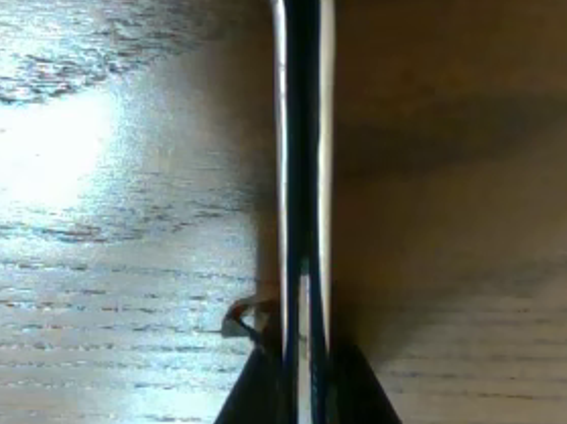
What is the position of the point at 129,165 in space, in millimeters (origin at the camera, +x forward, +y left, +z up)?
(79, 18, 6)

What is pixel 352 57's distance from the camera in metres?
0.069

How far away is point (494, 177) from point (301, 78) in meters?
0.026

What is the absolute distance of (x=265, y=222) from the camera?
3.26 inches

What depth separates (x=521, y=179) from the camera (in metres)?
0.077

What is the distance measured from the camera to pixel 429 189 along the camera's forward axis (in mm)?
78

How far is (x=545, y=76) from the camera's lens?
6.9cm

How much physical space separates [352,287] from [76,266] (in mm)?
36

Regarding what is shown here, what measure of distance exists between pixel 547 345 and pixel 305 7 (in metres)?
0.060

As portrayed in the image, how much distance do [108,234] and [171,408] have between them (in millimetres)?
34

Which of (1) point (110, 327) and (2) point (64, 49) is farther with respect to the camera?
(1) point (110, 327)

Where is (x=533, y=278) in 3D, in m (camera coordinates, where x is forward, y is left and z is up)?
(0.086, -0.033, -0.009)

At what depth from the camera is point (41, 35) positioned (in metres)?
0.069

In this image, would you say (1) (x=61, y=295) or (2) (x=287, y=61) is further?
(1) (x=61, y=295)

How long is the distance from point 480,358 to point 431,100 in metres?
0.043

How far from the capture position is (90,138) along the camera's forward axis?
76 mm

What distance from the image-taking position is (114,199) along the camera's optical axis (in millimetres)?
82

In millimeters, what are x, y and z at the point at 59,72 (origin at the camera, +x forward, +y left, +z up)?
(72, 24, 15)

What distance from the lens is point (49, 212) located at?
0.083 m

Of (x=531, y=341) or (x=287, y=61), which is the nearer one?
(x=287, y=61)
